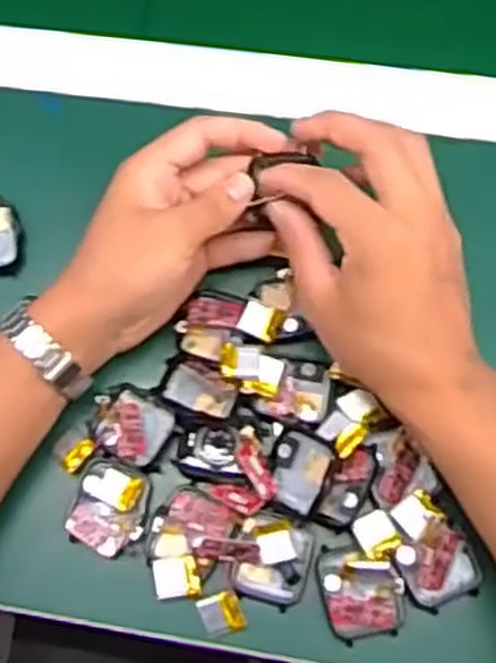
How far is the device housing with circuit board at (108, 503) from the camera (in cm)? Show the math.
Opposite edges: (126, 466), (96, 553)
Physical span ≈ 4.8 cm
Apparent span = √((126 - 96)² + (553 - 466)²) = 92 px
Focal length ≈ 890 px
Distance = focal length × physical span / apparent span = 890 × 4.8 / 92 = 46.4 cm
